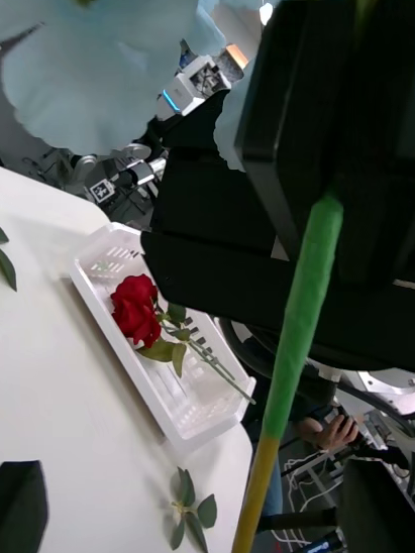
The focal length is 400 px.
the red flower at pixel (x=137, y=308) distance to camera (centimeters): 64
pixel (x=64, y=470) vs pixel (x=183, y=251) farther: pixel (x=64, y=470)
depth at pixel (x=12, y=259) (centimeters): 54
